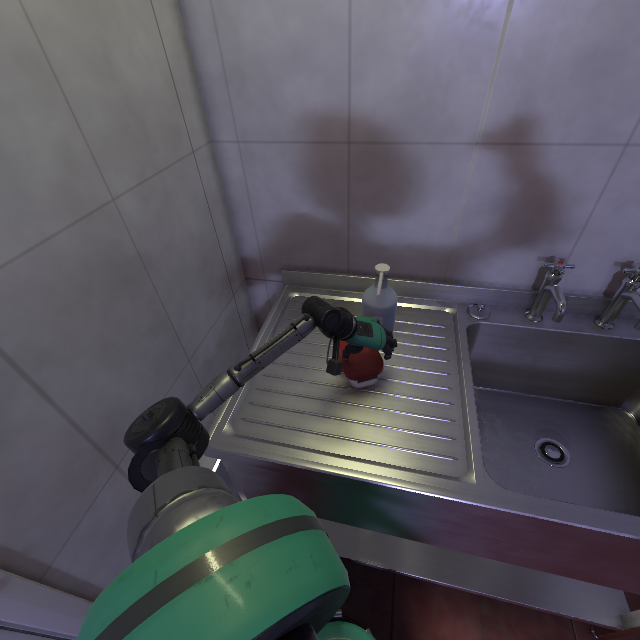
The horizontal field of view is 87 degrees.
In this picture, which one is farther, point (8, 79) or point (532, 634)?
point (532, 634)

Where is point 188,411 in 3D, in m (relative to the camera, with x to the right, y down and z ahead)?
(-0.206, 0.143, 0.523)

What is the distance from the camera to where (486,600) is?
120.1 centimetres

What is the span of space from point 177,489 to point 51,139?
540 millimetres

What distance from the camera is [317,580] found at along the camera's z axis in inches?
8.76

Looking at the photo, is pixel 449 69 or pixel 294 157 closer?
pixel 449 69

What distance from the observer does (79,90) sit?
1.756 ft

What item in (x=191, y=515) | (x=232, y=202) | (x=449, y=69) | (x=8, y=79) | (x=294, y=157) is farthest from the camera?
(x=232, y=202)

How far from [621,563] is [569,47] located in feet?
3.298

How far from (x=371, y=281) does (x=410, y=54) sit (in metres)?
0.572

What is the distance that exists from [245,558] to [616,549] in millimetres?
778

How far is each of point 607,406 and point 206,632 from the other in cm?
132.2

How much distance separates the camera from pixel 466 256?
37.88 inches

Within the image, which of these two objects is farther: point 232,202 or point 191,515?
point 232,202

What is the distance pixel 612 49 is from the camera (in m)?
0.626

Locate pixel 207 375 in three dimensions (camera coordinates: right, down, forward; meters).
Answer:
(-0.346, 0.171, 1.029)

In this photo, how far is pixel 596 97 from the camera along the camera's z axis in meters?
0.675

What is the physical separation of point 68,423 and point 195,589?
533mm

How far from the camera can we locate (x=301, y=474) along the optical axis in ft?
2.323

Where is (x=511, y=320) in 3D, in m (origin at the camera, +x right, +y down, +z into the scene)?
(0.560, 0.001, 0.977)

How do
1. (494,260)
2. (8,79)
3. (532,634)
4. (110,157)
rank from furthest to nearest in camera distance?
(532,634) > (494,260) > (110,157) > (8,79)

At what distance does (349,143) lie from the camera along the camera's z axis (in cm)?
83.5

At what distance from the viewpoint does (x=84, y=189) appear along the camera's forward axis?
563 mm
